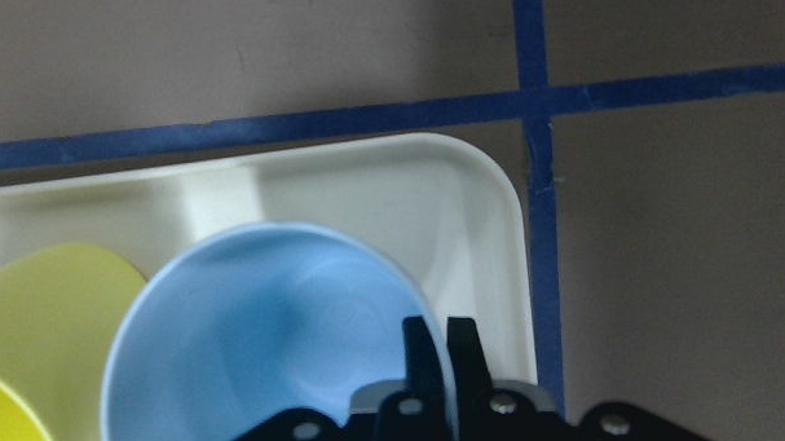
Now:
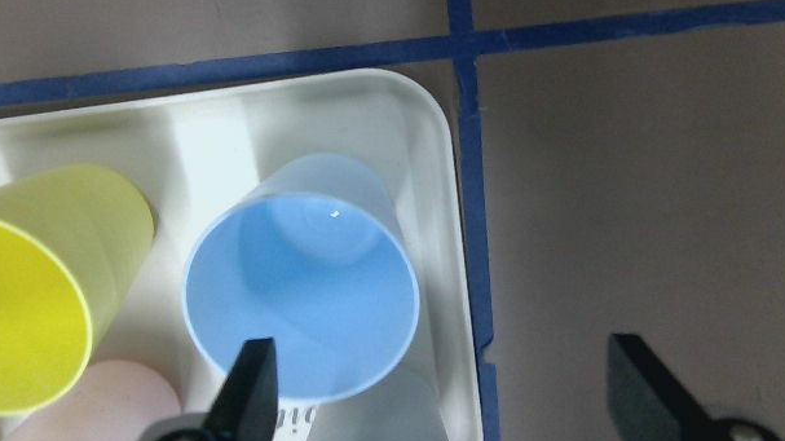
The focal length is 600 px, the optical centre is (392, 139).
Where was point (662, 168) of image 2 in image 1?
[778, 253]
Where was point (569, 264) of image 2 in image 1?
[662, 368]
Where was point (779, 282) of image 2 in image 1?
out of view
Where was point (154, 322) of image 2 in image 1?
hidden
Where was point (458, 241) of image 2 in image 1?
[528, 342]
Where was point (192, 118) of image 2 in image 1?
[207, 189]
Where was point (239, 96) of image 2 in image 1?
[265, 165]
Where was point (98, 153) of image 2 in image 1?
[95, 229]
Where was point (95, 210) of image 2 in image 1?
[84, 309]
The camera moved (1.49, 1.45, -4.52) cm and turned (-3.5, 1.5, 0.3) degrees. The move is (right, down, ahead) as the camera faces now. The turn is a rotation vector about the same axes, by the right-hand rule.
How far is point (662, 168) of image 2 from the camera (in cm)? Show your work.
Match in image 1: (778, 253)
Lens distortion: small
Without the rotation = (778, 253) rotated by (3.5, -1.5, -0.3) degrees = (753, 212)
Shift in x = 753 - 662 = 91 px
Pixels from centre = 753 - 392 = 361 px
Depth = (focal length * move right - pixels from centre * move ahead) / shift = (600 * 1.49 - 361 * (-4.52)) / 91 = (894 - (-1631.72)) / 91 = 2525.72 / 91 = 27.8 cm
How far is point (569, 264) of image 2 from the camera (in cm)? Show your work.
Match in image 1: (662, 368)
Lens distortion: small
Without the rotation = (662, 368) rotated by (3.5, -1.5, -0.3) degrees = (639, 323)
Shift in x = 639 - 569 = 70 px
Pixels from centre = 639 - 392 = 247 px
Depth = (focal length * move right - pixels from centre * move ahead) / shift = (600 * 1.49 - 247 * (-4.52)) / 70 = (894 - (-1116.44)) / 70 = 2010.44 / 70 = 28.7 cm
